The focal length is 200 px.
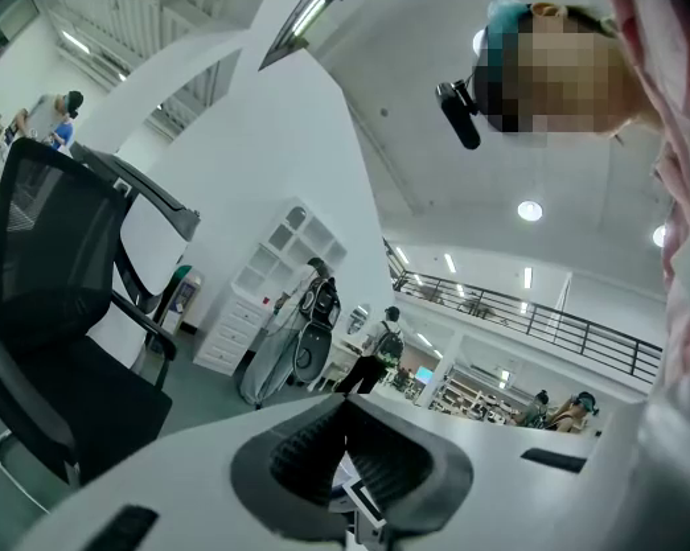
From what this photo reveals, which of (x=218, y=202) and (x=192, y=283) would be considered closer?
(x=192, y=283)

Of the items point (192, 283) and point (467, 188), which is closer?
point (192, 283)

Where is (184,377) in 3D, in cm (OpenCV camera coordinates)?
(-120.3, 73.2, 111.6)

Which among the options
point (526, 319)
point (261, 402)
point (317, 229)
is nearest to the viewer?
point (261, 402)

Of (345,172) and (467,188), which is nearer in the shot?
(345,172)

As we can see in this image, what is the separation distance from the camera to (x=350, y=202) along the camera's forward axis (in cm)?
267.1

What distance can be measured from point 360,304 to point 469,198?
4.880 m

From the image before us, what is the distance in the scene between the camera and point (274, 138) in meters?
1.910

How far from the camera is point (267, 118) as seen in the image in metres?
1.815

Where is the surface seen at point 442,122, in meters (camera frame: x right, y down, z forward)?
(2.269, -3.669, 3.891)

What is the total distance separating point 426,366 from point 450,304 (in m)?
2.851

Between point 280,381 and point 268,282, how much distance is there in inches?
40.23

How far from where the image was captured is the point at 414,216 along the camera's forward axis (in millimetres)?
7067

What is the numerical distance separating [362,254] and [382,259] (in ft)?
1.554

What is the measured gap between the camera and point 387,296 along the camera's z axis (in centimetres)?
356.5

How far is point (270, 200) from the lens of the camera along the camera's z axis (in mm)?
2029

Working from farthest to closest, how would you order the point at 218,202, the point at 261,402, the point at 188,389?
the point at 218,202, the point at 261,402, the point at 188,389

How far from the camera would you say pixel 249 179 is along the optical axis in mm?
1857

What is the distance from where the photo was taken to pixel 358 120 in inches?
193.14

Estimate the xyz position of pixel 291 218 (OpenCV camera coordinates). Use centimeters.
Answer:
(-56.2, -60.9, 205.2)

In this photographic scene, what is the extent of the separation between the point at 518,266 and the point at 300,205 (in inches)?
253.22

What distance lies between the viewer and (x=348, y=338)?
3.043 meters

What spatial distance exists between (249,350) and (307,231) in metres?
1.637
